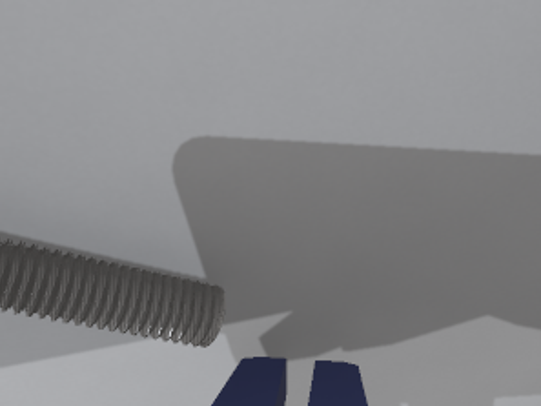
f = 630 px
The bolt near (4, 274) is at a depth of 0.074 m.
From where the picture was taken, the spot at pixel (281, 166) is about 0.077 m away.
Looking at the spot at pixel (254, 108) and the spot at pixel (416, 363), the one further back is the spot at pixel (416, 363).
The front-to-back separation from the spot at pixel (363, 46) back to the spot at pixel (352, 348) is 0.042 m.
